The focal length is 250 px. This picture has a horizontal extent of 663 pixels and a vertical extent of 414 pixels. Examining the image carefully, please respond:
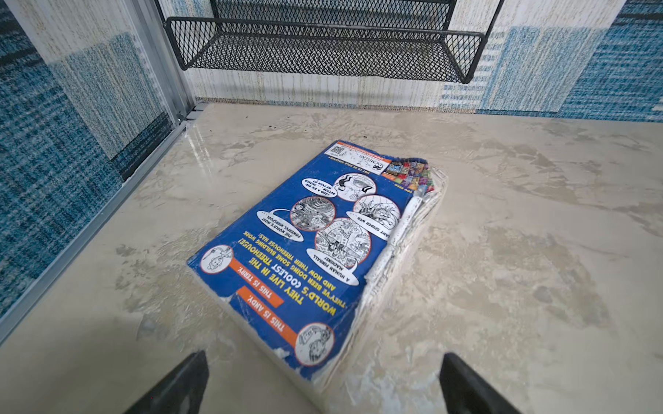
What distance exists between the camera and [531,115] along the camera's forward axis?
0.42m

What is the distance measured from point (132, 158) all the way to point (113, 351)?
28.5 centimetres

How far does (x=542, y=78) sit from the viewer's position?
38.7cm

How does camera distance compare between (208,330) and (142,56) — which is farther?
(142,56)

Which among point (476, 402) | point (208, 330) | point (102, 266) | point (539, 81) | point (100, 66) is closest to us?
point (476, 402)

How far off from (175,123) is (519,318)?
518mm

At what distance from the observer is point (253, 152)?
0.31 meters

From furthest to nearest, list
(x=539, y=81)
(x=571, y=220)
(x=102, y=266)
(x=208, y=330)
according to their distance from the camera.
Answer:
(x=539, y=81)
(x=571, y=220)
(x=102, y=266)
(x=208, y=330)

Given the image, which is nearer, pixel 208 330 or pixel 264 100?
pixel 208 330

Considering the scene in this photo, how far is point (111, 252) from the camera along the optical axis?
20.8cm

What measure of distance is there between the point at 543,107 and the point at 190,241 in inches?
21.45

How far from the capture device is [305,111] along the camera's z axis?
1.254 ft

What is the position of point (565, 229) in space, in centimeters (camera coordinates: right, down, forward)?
(21.9, 1.9, 24.0)

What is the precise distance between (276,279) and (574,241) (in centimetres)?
26.5

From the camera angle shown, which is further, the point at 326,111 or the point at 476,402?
the point at 326,111

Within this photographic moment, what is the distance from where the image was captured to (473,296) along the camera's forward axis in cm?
19.4

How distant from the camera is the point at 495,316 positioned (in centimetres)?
18.4

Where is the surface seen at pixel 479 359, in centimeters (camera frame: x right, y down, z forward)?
(9.5, 9.2, 16.6)

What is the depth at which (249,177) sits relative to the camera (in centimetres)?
27.6

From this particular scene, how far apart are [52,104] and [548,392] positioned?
1.551 ft

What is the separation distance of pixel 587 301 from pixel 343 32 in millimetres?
343

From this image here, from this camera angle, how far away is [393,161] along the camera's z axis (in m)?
0.25

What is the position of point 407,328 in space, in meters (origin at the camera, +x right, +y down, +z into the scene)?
(0.053, 0.079, 0.177)
